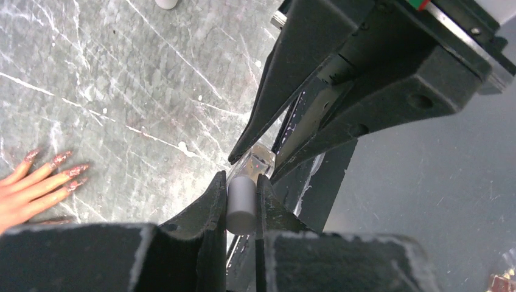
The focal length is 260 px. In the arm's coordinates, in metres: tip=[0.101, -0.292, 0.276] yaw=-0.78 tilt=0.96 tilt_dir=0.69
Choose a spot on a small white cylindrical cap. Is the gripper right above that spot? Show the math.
Small white cylindrical cap: pixel (241, 215)
Where the gripper would land: (231, 169)
Gap right in the image ≈ -0.005 m (measured parallel to the ground, though from here the point appears right of the landing spot)
Gap up in the image ≈ -0.015 m
Image right, in the arm's axes = (cos(yaw), sin(yaw)) = (cos(-0.78), sin(-0.78)) = (0.711, -0.703)
Image up, in the arm's axes = (-sin(yaw), cos(yaw)) = (0.703, 0.711)
Move = gap right × image right + gap up × image up = -0.005 × (0.711, -0.703) + (-0.015) × (0.703, 0.711) = (-0.014, -0.007) m
Goal = tip + move = (0.101, -0.292) + (-0.014, -0.007) = (0.087, -0.299) m
Distance to move = √((-0.014)² + (-0.007)²) = 0.016 m
Lined up (within 0.02 m)? 0.016 < 0.02, so yes
